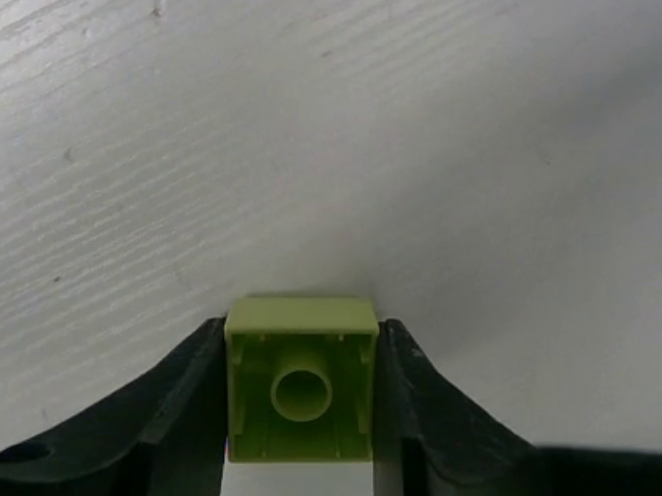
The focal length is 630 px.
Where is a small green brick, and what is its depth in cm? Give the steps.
Location: (301, 351)
Endpoints: (301, 298), (301, 461)
Size in pixels = 461 - 298 = 163 px
True size ≈ 3.5 cm
Depth = focal length * true size / size in pixels = 630 * 3.5 / 163 = 13.5 cm
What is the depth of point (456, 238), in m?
0.15
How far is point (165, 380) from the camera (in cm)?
10.5
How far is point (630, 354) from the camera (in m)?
0.16
